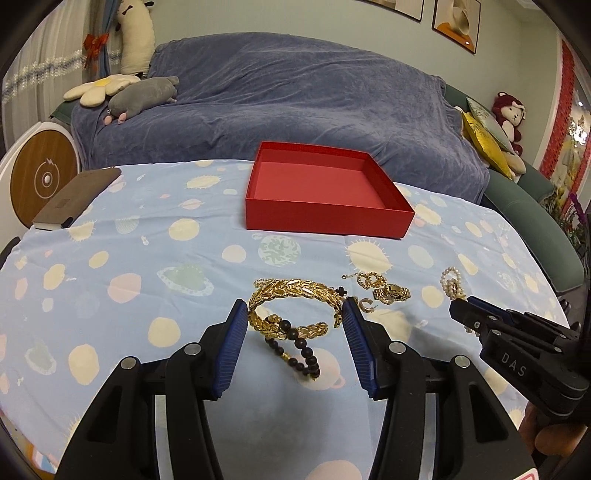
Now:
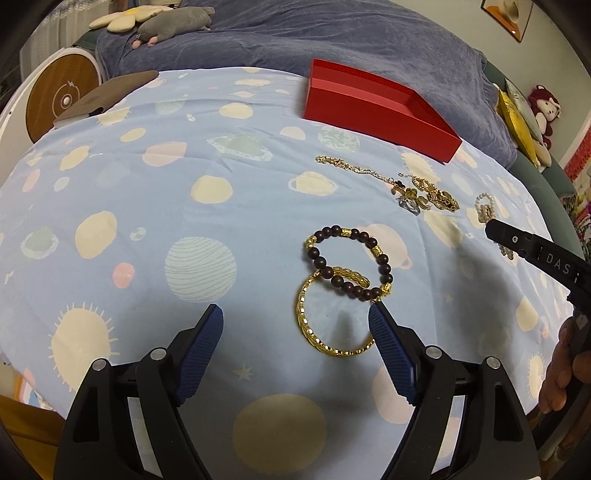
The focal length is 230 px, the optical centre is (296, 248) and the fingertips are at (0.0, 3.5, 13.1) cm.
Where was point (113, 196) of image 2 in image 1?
[91, 329]
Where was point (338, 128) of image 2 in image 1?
[281, 234]
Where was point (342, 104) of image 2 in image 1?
[282, 209]
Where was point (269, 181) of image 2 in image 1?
[210, 318]
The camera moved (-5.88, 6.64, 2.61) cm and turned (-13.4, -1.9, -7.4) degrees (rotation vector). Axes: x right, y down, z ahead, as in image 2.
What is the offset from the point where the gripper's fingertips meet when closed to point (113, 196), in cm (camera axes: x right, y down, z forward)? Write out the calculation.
Same point in image 1: (91, 329)
Lens distortion: too large to triangulate
Depth by eye: about 15.1 cm
Right of the camera: about -16.3 cm
Down from the camera: about -4.6 cm
From the fingertips = (right, down, depth) - fingertips = (-16.3, -4.6, 15.1) - (0.0, 3.5, 13.1) = (-16.3, -8.1, 2.0) cm
Between the fingers? no
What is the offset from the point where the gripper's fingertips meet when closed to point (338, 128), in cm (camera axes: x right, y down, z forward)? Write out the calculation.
Same point in image 1: (281, 234)
Lens distortion: too large to triangulate
Depth by eye: about 25.6 cm
Right of the camera: about 5.2 cm
Down from the camera: about -15.0 cm
From the fingertips = (right, down, depth) - fingertips = (5.2, -15.0, 25.6) - (0.0, 3.5, 13.1) = (5.2, -18.5, 12.5) cm
Between the fingers? no
